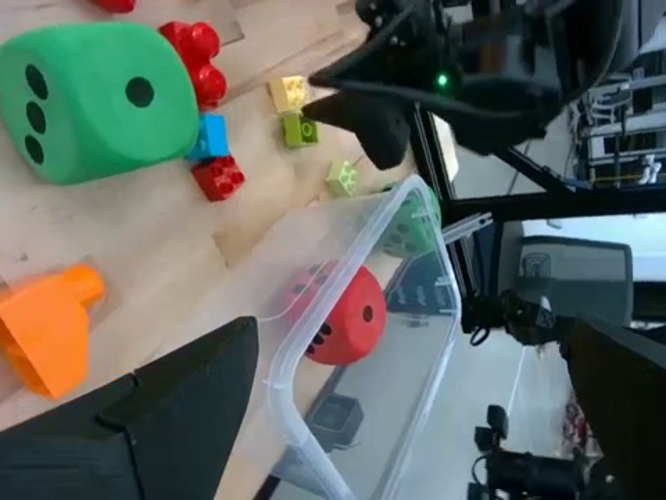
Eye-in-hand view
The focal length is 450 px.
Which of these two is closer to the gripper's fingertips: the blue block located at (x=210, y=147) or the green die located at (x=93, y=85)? the green die
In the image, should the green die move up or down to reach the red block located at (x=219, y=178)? down
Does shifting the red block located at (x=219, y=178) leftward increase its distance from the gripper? yes
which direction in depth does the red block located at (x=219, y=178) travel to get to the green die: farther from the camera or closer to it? closer
